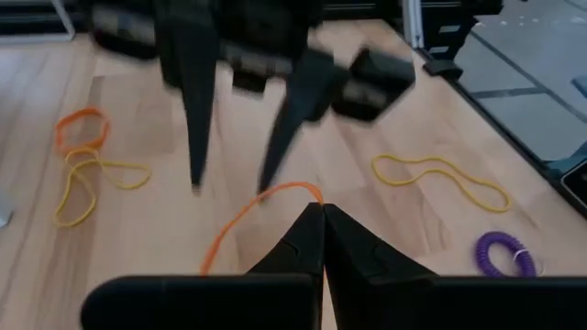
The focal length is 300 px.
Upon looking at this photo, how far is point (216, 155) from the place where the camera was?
303 millimetres

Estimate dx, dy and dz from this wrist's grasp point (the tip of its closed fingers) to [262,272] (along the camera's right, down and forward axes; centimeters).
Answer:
(-1.7, 0.2, -4.9)

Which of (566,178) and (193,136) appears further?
(566,178)

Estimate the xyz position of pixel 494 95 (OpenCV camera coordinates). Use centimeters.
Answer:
(132.8, -48.0, 196.6)

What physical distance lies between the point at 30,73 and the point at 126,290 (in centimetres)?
46.5

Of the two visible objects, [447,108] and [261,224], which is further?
[447,108]

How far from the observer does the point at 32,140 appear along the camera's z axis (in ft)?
0.967

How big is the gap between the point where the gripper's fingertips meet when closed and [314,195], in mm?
172

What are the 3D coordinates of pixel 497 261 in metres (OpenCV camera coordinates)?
(0.172, 0.080, 0.251)

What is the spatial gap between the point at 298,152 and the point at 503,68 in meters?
2.529

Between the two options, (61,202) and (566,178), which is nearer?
(61,202)

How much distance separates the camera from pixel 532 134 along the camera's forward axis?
173.5 centimetres

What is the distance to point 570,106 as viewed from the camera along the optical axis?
193.3 cm

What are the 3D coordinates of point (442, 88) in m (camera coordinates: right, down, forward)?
(0.208, -0.112, 0.419)

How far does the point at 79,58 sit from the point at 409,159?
0.438 metres

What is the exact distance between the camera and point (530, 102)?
194.9 cm

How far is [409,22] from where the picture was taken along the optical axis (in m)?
0.493

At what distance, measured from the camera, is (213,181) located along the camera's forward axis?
282mm

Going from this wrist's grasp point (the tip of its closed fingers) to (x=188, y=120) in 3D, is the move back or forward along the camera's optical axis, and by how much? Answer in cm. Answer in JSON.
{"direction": "forward", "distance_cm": 2.7}

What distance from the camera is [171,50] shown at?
148 mm

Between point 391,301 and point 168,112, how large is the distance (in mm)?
344

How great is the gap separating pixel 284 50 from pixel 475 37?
9.716 feet

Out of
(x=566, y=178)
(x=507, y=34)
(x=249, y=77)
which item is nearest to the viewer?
(x=249, y=77)

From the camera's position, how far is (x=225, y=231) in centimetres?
25.0

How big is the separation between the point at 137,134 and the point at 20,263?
0.481 feet

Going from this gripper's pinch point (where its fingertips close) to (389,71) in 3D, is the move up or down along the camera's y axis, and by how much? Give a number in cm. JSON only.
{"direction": "up", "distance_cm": 7.2}

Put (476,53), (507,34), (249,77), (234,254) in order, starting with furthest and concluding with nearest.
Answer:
(507,34) > (476,53) > (234,254) > (249,77)
